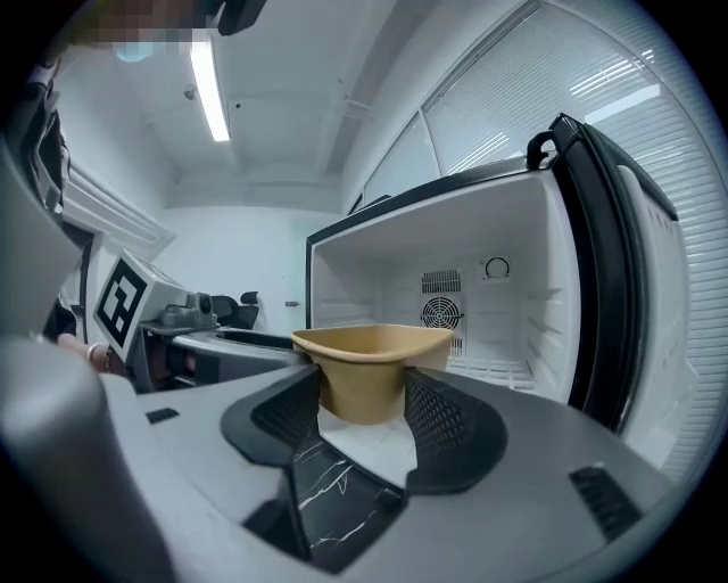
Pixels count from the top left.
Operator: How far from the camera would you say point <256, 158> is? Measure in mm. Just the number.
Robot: 2173
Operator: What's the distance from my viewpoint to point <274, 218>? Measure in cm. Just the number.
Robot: 231.4
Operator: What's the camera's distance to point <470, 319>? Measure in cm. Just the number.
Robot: 32.0
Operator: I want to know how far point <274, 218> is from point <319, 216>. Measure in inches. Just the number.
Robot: 26.9
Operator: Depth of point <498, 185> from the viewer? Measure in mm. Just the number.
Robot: 131
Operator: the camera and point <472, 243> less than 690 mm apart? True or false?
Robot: true
